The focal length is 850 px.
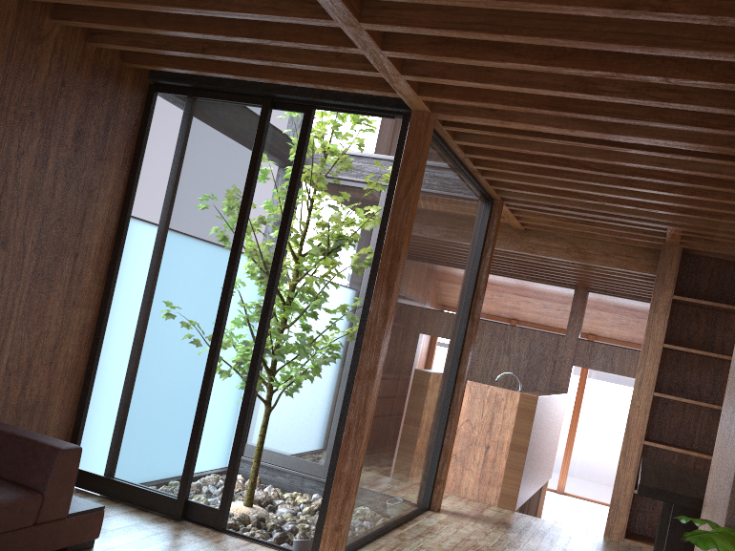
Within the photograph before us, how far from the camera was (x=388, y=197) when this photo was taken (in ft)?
14.0

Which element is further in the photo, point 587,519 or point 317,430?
point 587,519

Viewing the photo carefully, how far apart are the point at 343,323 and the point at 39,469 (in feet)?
10.9

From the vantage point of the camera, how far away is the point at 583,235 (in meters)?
7.00

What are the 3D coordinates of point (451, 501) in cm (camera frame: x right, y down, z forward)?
(66, 176, 654)

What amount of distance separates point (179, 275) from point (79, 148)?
82 cm

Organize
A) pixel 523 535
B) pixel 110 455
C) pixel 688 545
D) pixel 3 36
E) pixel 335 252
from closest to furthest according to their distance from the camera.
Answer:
pixel 3 36 → pixel 688 545 → pixel 110 455 → pixel 335 252 → pixel 523 535

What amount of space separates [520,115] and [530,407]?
3.30m

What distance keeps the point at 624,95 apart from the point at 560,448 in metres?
8.47

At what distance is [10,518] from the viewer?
312cm

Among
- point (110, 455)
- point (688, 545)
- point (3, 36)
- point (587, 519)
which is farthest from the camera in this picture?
point (587, 519)

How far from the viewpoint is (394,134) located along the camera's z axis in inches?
256

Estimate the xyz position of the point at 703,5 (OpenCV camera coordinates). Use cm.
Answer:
(99, -79, 251)

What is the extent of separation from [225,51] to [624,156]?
2068mm

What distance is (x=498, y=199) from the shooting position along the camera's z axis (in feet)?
20.1

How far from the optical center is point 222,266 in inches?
177

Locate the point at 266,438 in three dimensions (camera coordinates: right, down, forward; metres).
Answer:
(-0.78, 1.27, 6.54)

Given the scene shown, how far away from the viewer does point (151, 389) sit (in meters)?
4.54

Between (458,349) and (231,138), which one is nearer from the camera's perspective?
(231,138)

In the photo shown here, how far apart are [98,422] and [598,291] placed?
6024mm

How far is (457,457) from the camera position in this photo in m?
6.88

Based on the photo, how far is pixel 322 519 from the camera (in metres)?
4.17
